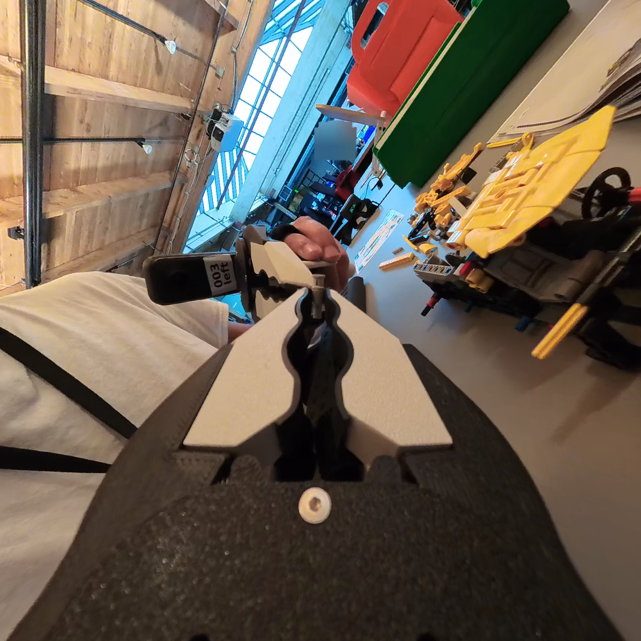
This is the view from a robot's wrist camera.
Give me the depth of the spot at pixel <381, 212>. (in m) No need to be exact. Around 0.7 m.
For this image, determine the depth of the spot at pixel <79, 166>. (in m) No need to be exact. The depth is 3.3 m.
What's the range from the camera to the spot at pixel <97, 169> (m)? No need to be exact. Roughly 3.5 m from the viewpoint.
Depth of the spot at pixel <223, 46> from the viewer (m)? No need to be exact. 4.0 m, roughly.
